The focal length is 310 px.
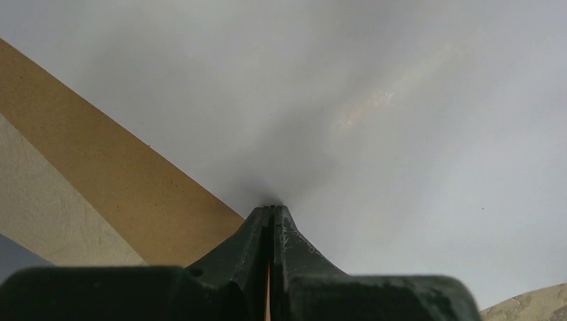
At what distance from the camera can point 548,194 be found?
5.82 inches

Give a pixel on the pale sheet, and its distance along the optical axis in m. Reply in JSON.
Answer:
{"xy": [408, 130], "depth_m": 0.131}

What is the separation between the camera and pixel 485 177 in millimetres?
143

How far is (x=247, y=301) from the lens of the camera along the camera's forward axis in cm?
6.3

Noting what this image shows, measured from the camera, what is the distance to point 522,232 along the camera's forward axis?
0.160m

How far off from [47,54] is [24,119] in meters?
0.033

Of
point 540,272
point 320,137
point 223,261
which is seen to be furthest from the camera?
point 540,272

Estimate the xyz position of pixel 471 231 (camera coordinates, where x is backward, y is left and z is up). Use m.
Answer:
(-0.160, -0.100, -0.038)

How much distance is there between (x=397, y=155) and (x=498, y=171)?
2.01 inches

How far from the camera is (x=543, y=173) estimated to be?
0.142m

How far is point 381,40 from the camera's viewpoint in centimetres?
11.3

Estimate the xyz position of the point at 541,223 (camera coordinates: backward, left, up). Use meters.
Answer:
(-0.157, -0.137, -0.033)

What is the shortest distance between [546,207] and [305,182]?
0.126 m

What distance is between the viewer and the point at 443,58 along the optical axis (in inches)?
4.57

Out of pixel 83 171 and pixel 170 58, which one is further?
pixel 83 171

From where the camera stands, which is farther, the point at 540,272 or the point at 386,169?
the point at 540,272

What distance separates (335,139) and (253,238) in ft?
0.192

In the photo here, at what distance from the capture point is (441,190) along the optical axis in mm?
146
